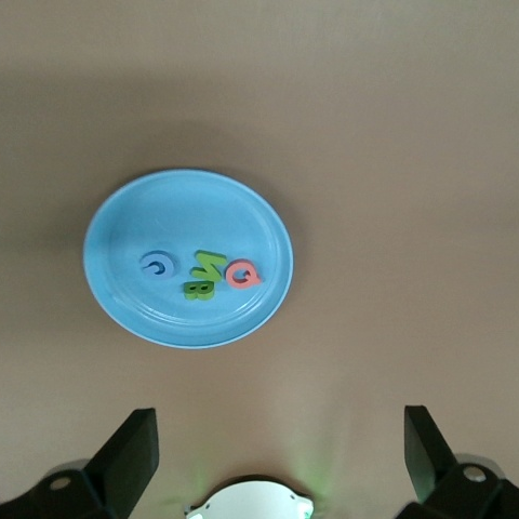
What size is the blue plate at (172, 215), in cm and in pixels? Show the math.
True span ~ 19.7 cm
Edges: (83, 258), (292, 258)
Apparent span = 292 - 83 = 209 px
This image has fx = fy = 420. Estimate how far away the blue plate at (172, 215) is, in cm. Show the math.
Distance = focal length * true span / apparent span = 420 * 19.7 / 209 = 39.6 cm
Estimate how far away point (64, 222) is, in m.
0.395
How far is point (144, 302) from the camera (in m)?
0.443
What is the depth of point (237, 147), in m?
0.388
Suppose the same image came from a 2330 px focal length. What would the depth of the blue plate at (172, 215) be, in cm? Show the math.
Distance = focal length * true span / apparent span = 2330 * 19.7 / 209 = 219.6 cm
